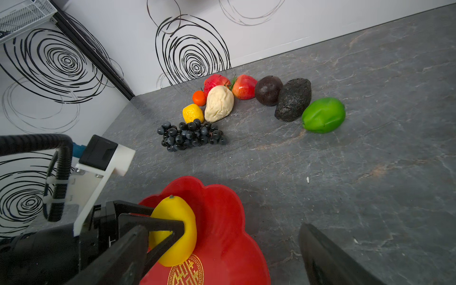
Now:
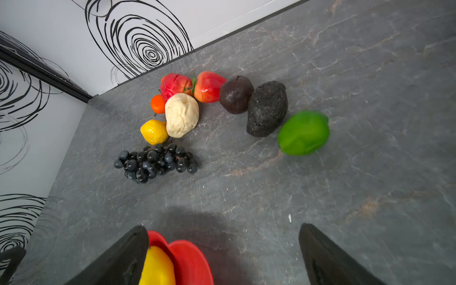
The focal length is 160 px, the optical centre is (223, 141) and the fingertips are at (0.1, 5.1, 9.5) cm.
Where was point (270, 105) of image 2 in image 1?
[297, 92]
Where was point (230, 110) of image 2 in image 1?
[262, 100]
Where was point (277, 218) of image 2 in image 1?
[296, 179]
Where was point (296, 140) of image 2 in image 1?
[317, 114]
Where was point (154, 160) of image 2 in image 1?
[193, 129]
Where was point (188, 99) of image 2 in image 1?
[227, 90]
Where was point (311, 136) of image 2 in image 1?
[330, 113]
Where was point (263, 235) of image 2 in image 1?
[283, 192]
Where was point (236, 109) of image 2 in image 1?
[267, 99]
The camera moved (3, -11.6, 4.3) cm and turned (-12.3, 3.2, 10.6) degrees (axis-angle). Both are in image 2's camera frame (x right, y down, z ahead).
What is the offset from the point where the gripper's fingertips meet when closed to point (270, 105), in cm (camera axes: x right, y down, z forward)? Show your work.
Same point in image 1: (297, 92)
Lens distortion: small
Without the rotation = (297, 92) rotated by (12.3, -3.2, -10.6) degrees = (279, 39)
Disparity in y = 39 - 105 = -66 px
Pixels from centre = 39 - 141 = -102 px
Depth = (focal length * move down - pixels from centre * move ahead) / disparity = (160 * (-11.6) - (-102) * 4.3) / (-66) = (-1856 - (-438.6)) / (-66) = -1417.4 / (-66) = 21.5 cm
Right of the camera ≈ 6.3 cm
Down from the camera ≈ -4.5 cm
From the fingertips = (right, down, depth) - fingertips = (6.3, -4.5, 21.5) - (0.1, 5.1, 9.5) = (6.2, -9.6, 12.0) cm
Between the fingers? no
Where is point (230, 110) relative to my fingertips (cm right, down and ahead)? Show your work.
Same point in image 1: (262, 100)
Lens distortion: small
Without the rotation = (262, 100) rotated by (12.3, -3.2, -10.6) degrees = (244, 55)
Disparity in y = 55 - 110 = -55 px
Pixels from centre = 55 - 141 = -86 px
Depth = (focal length * move down - pixels from centre * move ahead) / disparity = (160 * (-11.6) - (-86) * 4.3) / (-55) = (-1856 - (-369.8)) / (-55) = -1486.2 / (-55) = 27.0 cm
Right of the camera ≈ 1.3 cm
Down from the camera ≈ -5.0 cm
From the fingertips = (right, down, depth) - fingertips = (1.3, -5.0, 27.0) - (0.1, 5.1, 9.5) = (1.2, -10.1, 17.5) cm
Between the fingers? no
